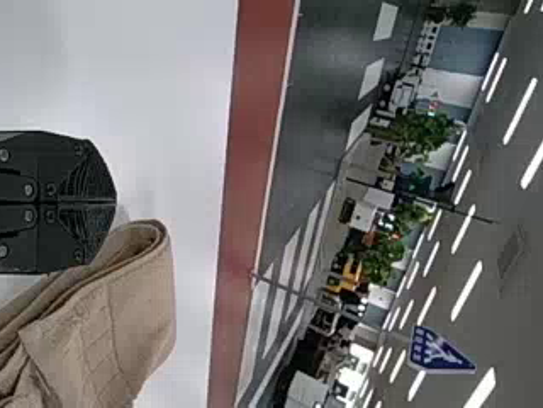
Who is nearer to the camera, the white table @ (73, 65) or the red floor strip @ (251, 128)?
The white table
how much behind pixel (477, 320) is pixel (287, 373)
9.2 ft
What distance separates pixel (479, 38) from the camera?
42.2 ft
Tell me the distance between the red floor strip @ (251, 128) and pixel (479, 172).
26.5 ft
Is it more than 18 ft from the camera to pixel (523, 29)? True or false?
True
